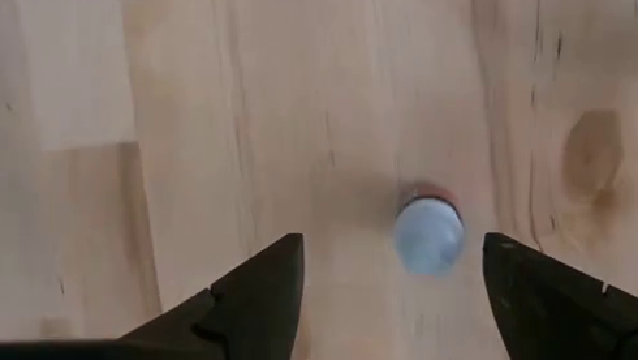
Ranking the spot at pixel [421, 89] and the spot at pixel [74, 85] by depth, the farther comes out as the spot at pixel [74, 85].
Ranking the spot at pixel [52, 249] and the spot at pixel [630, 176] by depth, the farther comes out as the spot at pixel [52, 249].
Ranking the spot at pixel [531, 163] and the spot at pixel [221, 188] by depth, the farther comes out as the spot at pixel [221, 188].
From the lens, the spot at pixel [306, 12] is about 5.5 inches away.
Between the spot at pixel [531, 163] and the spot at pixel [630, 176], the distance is 1.1 inches.
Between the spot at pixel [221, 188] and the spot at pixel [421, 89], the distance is 3.1 inches.
